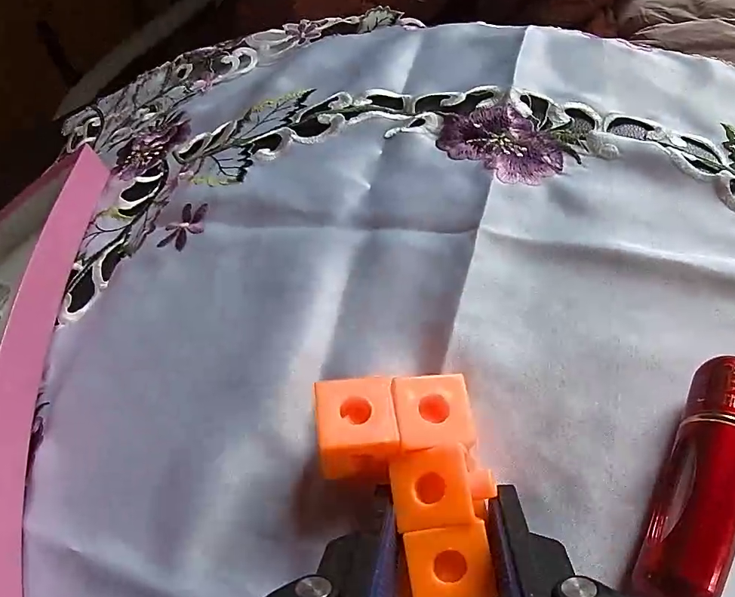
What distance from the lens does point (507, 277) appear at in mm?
154

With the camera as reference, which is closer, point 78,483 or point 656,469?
point 656,469

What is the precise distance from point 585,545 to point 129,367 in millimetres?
175

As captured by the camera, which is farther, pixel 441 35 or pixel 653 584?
pixel 441 35

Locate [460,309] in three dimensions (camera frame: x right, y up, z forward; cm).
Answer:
(3.0, -0.4, 15.0)

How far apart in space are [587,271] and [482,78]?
14.3cm

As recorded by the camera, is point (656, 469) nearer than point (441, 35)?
Yes

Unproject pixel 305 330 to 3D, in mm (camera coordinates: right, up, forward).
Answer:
(-22, -11, 160)

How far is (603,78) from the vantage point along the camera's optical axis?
0.725ft

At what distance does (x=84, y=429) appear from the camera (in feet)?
0.53

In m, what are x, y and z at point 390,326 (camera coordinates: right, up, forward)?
(0.008, -0.009, 0.153)

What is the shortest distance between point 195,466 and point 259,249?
0.294 ft

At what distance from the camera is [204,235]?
0.663 feet

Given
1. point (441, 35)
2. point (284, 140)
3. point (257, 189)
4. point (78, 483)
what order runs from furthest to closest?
point (441, 35), point (284, 140), point (257, 189), point (78, 483)

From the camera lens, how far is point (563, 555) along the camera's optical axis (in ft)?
0.26

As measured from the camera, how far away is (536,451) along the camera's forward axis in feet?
0.39

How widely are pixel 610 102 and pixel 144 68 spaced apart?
33.04 inches

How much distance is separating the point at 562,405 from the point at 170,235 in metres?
0.18

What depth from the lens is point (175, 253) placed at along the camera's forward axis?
0.20m

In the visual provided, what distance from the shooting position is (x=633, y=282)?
0.14 meters

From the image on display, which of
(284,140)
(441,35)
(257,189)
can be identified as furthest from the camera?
(441,35)

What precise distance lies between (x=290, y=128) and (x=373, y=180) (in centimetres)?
7.5

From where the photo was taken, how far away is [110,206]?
0.26 meters
